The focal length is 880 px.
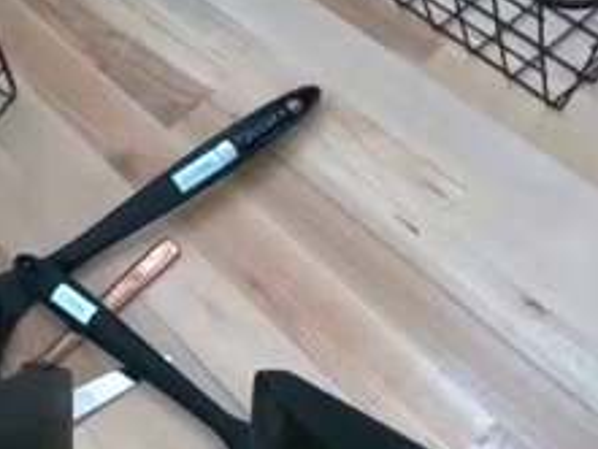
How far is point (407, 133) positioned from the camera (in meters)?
0.548

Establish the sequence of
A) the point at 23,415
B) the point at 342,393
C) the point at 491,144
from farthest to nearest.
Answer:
the point at 491,144
the point at 342,393
the point at 23,415

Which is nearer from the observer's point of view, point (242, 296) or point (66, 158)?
point (242, 296)

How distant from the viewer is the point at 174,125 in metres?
0.572

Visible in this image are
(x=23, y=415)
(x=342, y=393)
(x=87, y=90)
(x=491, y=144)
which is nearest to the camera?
(x=23, y=415)

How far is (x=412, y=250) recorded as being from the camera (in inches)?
20.18

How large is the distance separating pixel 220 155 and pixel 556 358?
0.677 feet

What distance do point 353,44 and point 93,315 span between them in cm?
24.2

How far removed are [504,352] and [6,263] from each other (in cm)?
29.4

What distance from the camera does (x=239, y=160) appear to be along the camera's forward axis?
52.9cm

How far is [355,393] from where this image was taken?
0.476m

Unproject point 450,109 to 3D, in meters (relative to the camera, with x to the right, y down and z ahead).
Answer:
(0.084, -0.067, 0.552)

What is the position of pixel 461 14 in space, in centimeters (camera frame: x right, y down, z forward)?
(9.4, -12.8, 58.3)

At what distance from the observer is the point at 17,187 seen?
564 mm

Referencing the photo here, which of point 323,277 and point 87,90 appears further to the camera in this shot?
point 87,90

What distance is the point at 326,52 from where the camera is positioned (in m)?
0.584

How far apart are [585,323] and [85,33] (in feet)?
1.222

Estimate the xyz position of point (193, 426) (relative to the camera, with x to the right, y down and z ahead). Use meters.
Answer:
(-0.058, 0.110, 0.476)

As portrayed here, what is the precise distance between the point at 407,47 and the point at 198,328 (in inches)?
8.66

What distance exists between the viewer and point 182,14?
0.616 meters

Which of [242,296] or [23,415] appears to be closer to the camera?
[23,415]

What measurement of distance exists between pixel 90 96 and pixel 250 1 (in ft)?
0.413

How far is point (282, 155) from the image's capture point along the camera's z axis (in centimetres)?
55.1
